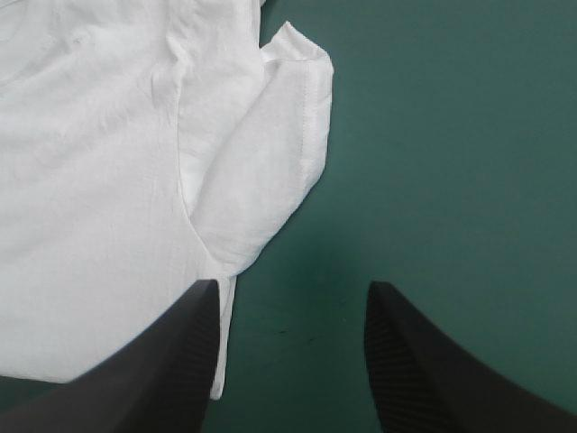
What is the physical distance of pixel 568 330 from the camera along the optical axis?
288 mm

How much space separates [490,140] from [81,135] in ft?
0.923

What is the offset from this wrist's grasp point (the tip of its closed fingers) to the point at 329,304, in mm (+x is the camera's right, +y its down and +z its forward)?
(27, 41, 177)

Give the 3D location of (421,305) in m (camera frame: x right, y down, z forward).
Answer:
(0.088, 0.073, 0.296)

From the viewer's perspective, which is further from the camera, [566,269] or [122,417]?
[566,269]

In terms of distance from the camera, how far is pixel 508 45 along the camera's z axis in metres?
0.307

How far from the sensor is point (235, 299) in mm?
304

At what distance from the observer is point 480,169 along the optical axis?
0.301 m

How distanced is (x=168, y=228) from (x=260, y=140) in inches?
3.42

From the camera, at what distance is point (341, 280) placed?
0.986 feet

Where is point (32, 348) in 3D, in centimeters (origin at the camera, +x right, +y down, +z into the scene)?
(-17.3, 10.4, 30.4)

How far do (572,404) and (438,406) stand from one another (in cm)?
28.4

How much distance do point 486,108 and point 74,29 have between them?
0.293 m

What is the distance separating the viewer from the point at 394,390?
0.313 ft

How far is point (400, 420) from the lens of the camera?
91 millimetres

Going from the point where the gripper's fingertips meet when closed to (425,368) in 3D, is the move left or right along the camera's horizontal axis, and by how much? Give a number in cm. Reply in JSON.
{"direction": "right", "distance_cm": 2.3}

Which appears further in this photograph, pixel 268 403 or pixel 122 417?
pixel 268 403

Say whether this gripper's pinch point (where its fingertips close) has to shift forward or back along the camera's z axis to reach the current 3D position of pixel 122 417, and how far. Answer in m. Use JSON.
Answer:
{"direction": "back", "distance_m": 0.061}

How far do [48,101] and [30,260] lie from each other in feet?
0.367

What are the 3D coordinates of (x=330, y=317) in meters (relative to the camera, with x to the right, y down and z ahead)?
(0.029, 0.081, 0.299)

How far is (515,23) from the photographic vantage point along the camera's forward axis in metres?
0.307

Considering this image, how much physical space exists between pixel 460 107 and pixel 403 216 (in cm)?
8.4

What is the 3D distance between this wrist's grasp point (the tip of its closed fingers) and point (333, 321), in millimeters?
186

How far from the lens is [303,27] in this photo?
31.7 cm

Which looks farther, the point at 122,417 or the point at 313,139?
the point at 313,139
